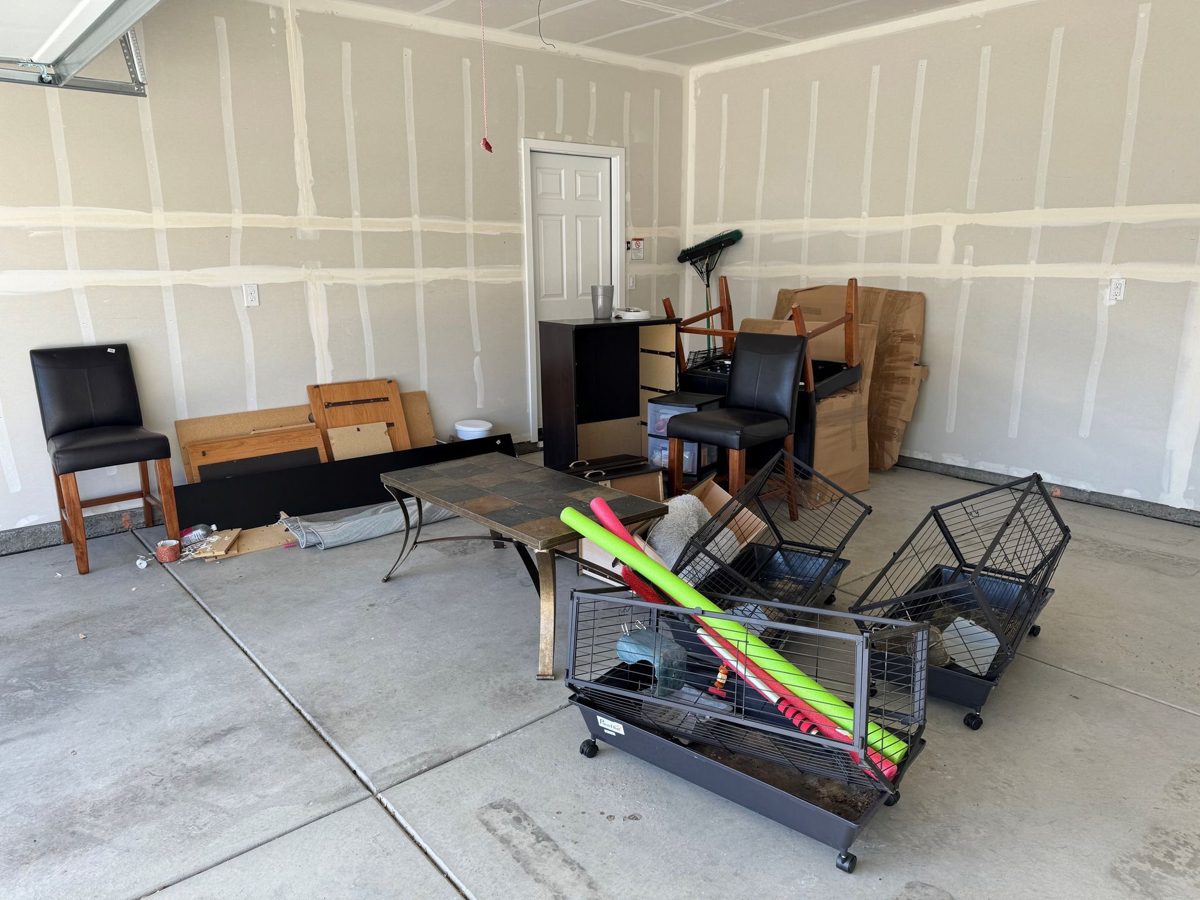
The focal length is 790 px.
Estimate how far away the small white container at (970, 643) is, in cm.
255.3
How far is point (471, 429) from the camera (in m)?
5.184
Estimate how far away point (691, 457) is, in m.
4.480
